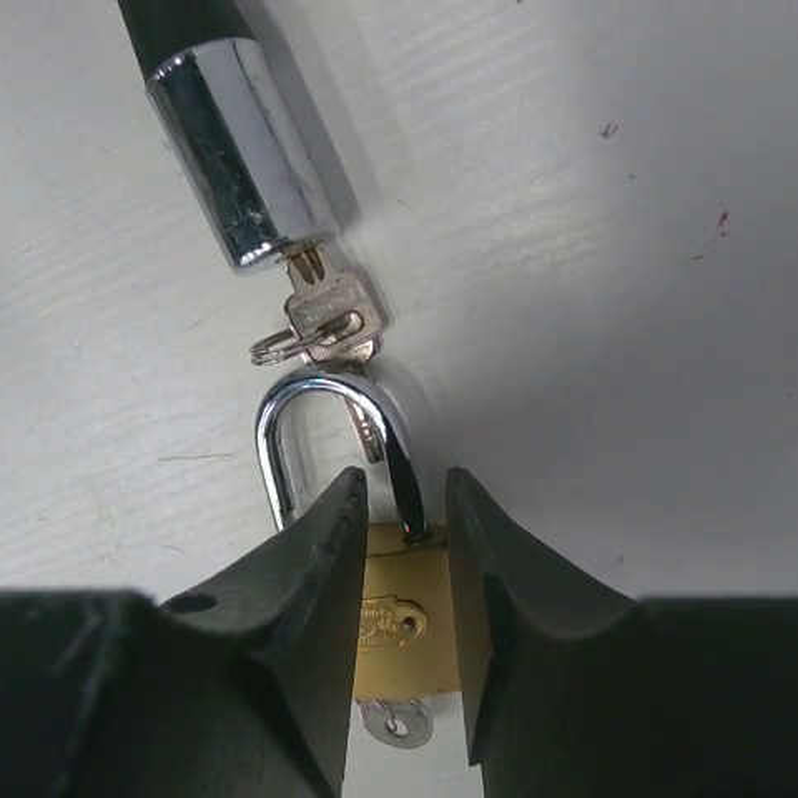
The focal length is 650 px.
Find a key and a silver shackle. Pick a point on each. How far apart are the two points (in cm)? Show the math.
Key: pixel (399, 719), depth ≈ 17.7 cm
Silver shackle: pixel (325, 408), depth ≈ 15.6 cm
Difference in the image plane ≈ 8.7 cm
Depth difference = 17.7 - 15.6 = 2.1 cm
Straight-line distance = √(difference in the image plane² + depth difference²) = √(8.7² + 2.1²) = 8.9 cm
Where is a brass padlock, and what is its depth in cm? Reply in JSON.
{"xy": [408, 625], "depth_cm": 14.7}
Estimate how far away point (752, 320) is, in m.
0.123
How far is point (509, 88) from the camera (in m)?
0.124
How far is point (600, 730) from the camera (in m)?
0.044
